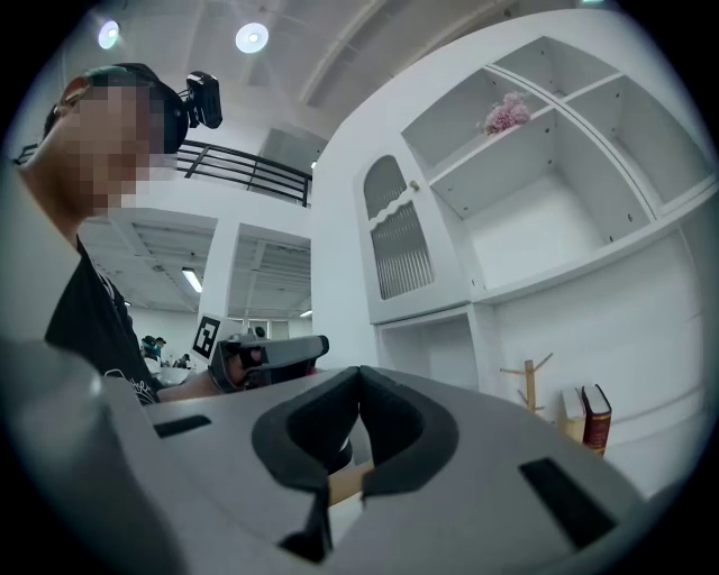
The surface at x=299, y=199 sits 2.183 m from the camera.
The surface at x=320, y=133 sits 2.828 m from the camera.
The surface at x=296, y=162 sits 3.110 m from the camera.
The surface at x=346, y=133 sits 1.504 m from the camera.
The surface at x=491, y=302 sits 0.360 m from the camera.
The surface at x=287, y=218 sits 1.761 m from the camera.
